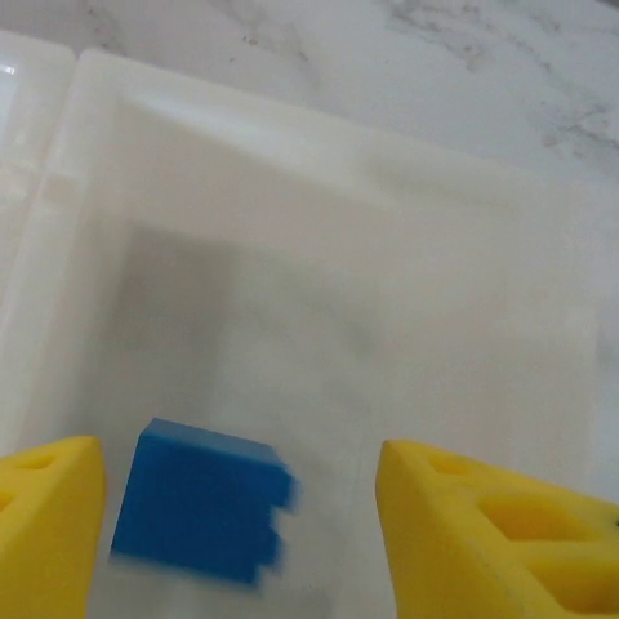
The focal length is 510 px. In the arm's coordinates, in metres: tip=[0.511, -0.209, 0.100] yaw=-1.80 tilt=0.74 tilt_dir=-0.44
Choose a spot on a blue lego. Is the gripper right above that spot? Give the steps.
Blue lego: at (200, 503)
Going straight down, the gripper lands at: (215, 450)
Gap right in the picture: about -0.003 m
Gap up in the picture: about -0.013 m
Picture right, in the arm's axes = (cos(yaw), sin(yaw)) = (cos(-1.80), sin(-1.80)) = (-0.227, -0.974)
Picture up, in the arm's axes = (-sin(yaw), cos(yaw)) = (0.974, -0.227)
Move = gap right * picture right + gap up * picture up = -0.003 * (-0.227, -0.974) + (-0.013) * (0.974, -0.227) = (-0.012, 0.006) m
Goal = tip + move = (0.511, -0.209) + (-0.012, 0.006) = (0.499, -0.203) m
Length of the move = sqrt((-0.012)^2 + 0.006^2) = 0.013 m
Lined up (within 0.02 m)? 0.013 < 0.02, so yes
